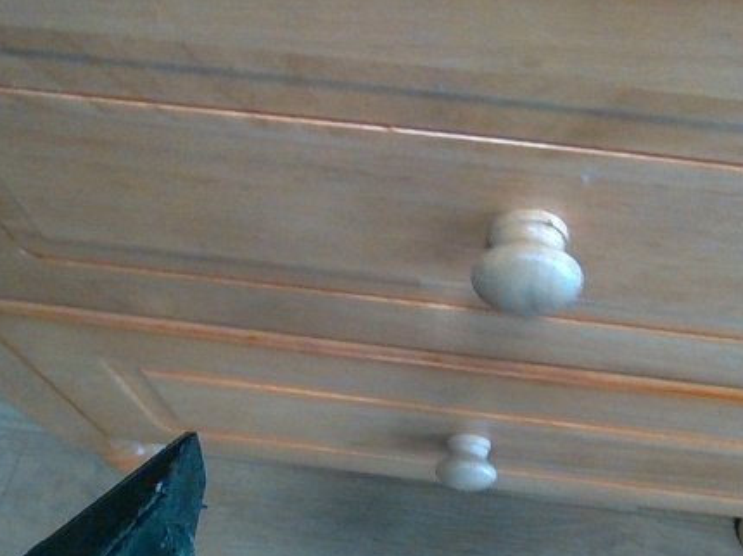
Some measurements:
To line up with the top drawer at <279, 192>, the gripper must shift left.
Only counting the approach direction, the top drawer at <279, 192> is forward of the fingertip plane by 78 millimetres.
